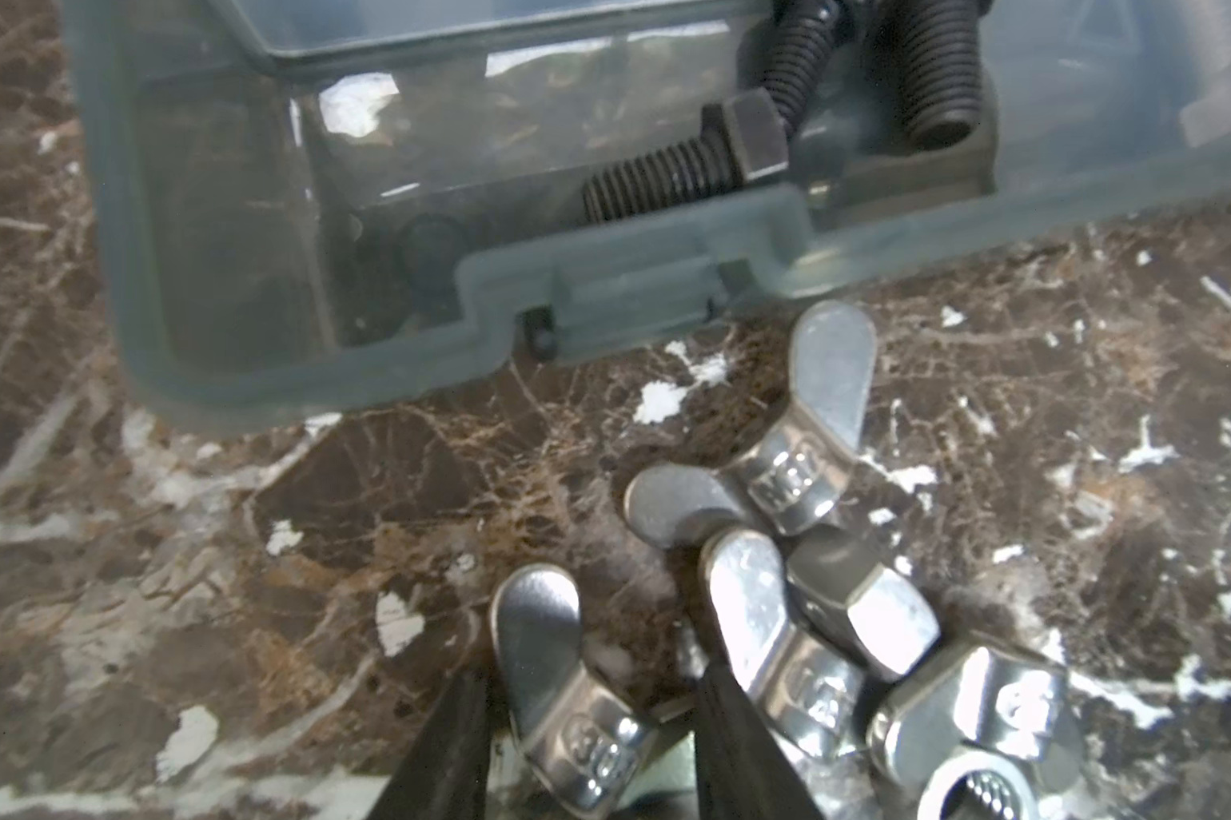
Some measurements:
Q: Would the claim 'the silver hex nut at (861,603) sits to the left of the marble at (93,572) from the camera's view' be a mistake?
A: yes
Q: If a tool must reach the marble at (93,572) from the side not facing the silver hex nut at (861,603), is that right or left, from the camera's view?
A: left
